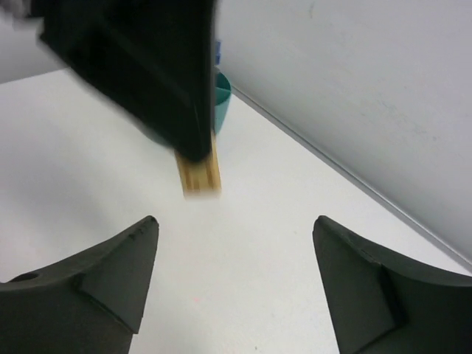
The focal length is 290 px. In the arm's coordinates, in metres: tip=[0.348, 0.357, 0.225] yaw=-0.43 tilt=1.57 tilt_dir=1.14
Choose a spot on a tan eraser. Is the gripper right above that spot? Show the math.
Tan eraser: pixel (199, 177)
Going straight down, the gripper lands at: (185, 339)
Gap right in the image ≈ -0.021 m (measured parallel to the ground, though from here the point appears right of the landing spot)
Gap up in the image ≈ 0.030 m
Image right, in the arm's axes = (cos(yaw), sin(yaw)) = (cos(-0.43), sin(-0.43)) = (0.909, -0.417)
Image up, in the arm's axes = (-sin(yaw), cos(yaw)) = (0.417, 0.909)
Move = gap right · image right + gap up · image up = -0.021 · (0.909, -0.417) + 0.030 · (0.417, 0.909) = (-0.007, 0.036) m
New position = tip + move = (0.348, 0.357) + (-0.007, 0.036) = (0.341, 0.393) m
Length of the move = √((-0.007)² + 0.036²) = 0.037 m
Lined up (within 0.02 m)? 0.037 ≥ 0.02, so no
